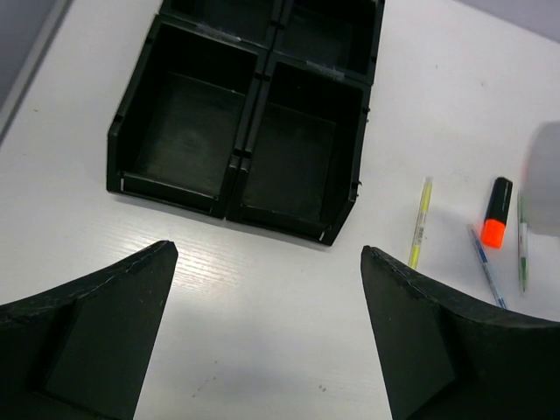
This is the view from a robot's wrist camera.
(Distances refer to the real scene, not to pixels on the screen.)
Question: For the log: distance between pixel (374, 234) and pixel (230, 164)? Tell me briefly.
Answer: Just about 206 millimetres.

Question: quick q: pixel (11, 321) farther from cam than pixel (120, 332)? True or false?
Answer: false

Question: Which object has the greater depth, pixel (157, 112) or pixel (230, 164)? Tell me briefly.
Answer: Probably pixel (157, 112).

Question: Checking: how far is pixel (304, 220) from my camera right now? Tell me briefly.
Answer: I'd say 362 millimetres.

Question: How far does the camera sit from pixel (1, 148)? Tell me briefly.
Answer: Close to 353 millimetres.

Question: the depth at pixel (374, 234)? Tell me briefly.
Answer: The depth is 425 millimetres.

